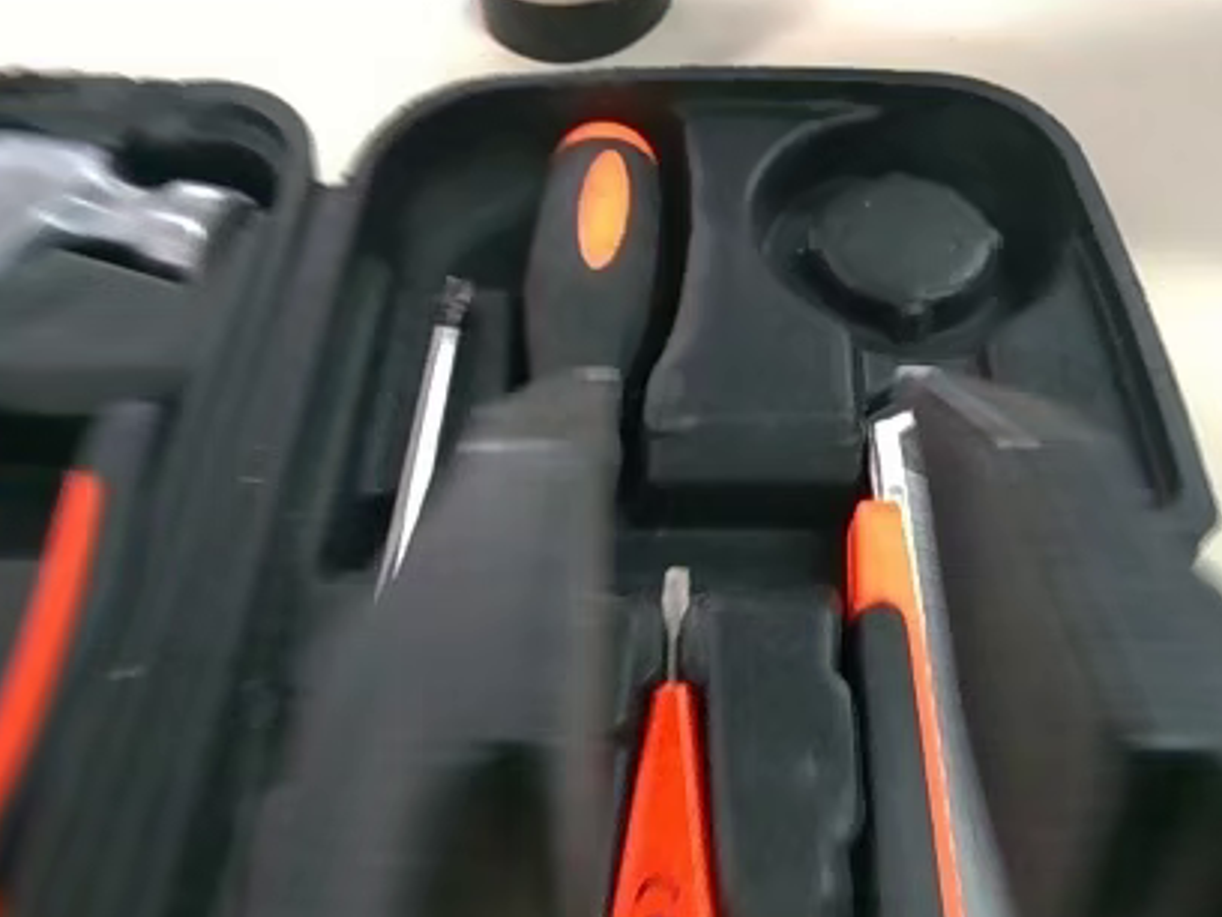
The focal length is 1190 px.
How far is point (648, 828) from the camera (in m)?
0.151
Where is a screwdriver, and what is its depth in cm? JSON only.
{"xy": [597, 223], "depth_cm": 21.7}
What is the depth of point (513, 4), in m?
0.282
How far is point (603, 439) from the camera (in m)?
0.084
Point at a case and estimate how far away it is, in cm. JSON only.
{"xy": [312, 822], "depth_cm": 5.9}
